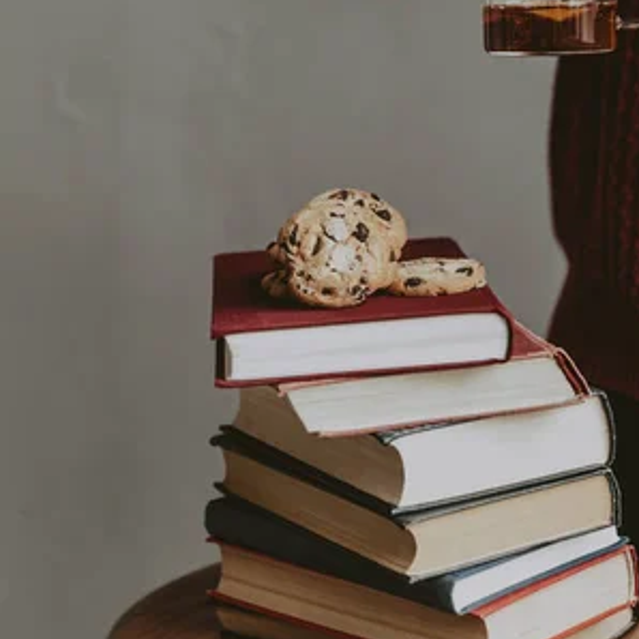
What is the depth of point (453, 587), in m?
0.95
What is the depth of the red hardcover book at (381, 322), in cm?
91.3
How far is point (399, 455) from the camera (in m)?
0.94
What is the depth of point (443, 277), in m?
0.98
